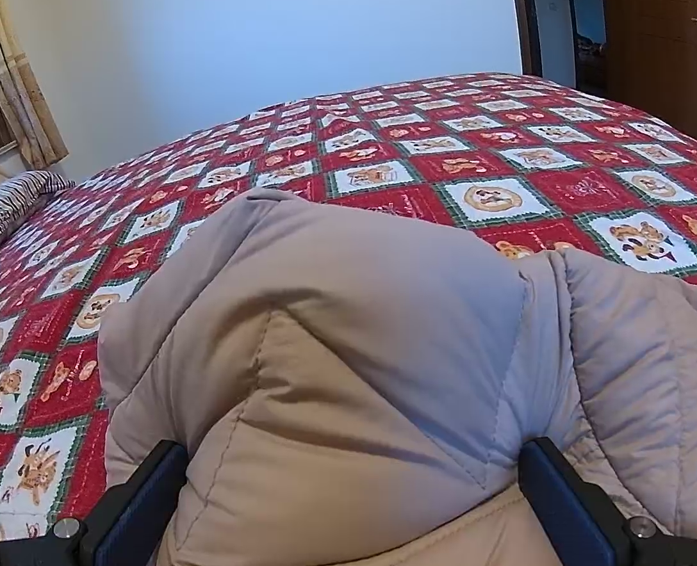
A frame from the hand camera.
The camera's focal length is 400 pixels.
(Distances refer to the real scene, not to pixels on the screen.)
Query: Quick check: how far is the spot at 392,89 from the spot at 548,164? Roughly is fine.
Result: That's roughly 74 cm.
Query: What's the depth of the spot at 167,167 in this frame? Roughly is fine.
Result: Somewhere near 77 cm.
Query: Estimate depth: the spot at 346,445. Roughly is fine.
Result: 8 cm from the camera.
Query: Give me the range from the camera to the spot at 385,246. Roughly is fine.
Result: The depth is 10 cm.
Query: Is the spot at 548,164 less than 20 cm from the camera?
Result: nope
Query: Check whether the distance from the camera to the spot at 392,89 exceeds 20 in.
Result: yep
